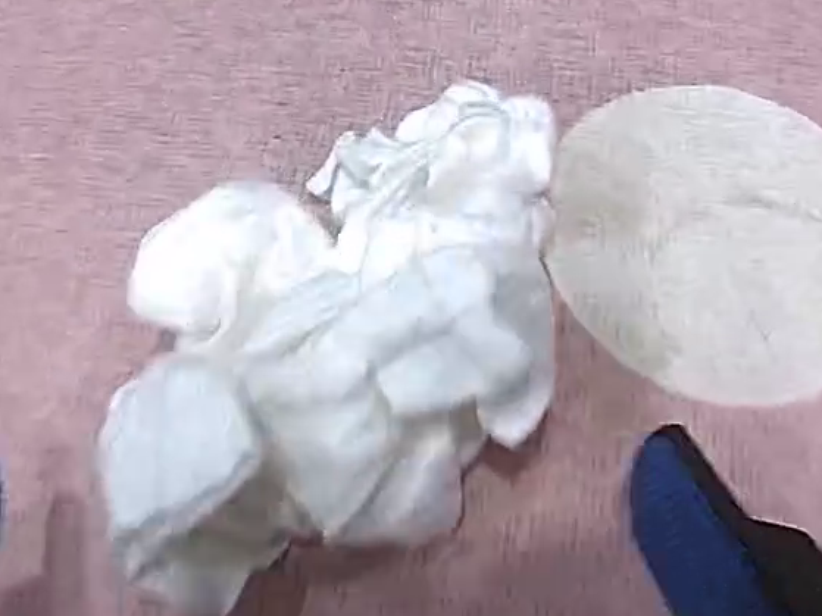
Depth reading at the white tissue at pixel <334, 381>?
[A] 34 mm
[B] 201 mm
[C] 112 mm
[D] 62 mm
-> [C]
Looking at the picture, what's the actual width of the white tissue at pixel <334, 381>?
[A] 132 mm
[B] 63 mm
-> [B]
